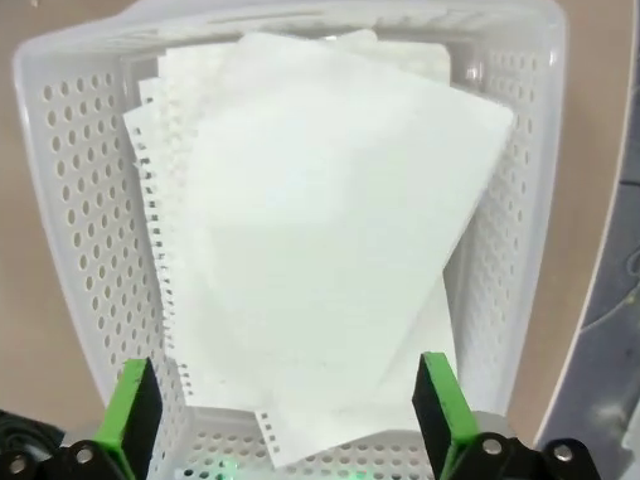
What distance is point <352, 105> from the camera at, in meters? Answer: ~0.215 meters
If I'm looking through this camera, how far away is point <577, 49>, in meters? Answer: ~0.192 meters
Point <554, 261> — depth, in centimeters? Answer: ~24.1 centimeters
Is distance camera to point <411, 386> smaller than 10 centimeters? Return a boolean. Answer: false
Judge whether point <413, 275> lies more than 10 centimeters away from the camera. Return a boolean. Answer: true
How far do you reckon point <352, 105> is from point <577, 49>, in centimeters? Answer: ~12.1 centimeters
